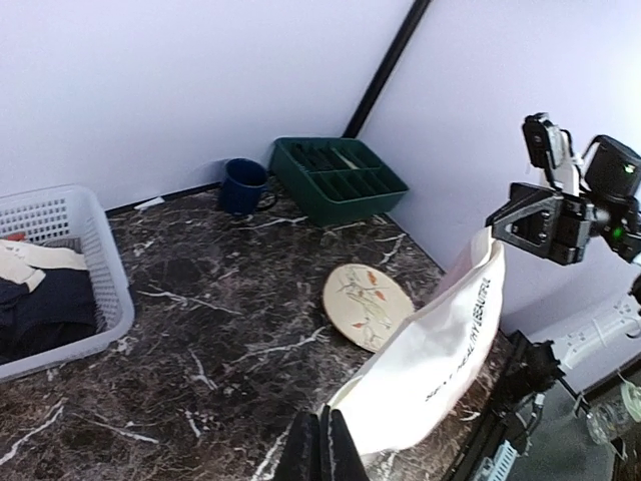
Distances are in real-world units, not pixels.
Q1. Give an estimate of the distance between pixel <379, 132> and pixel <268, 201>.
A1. 40.9 cm.

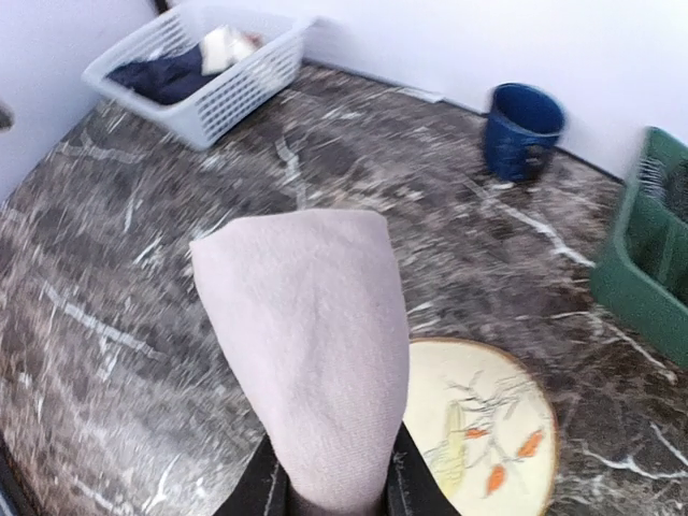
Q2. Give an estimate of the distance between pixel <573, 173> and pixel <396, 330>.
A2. 42.7 cm.

